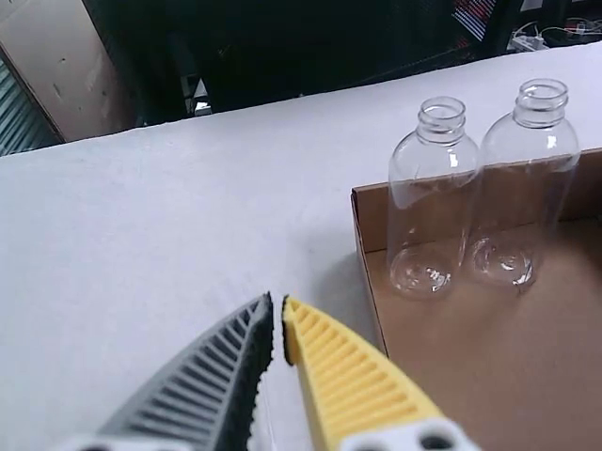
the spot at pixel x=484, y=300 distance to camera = 23.8 centimeters
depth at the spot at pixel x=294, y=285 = 26.5 centimeters
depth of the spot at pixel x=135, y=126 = 143.1 centimeters
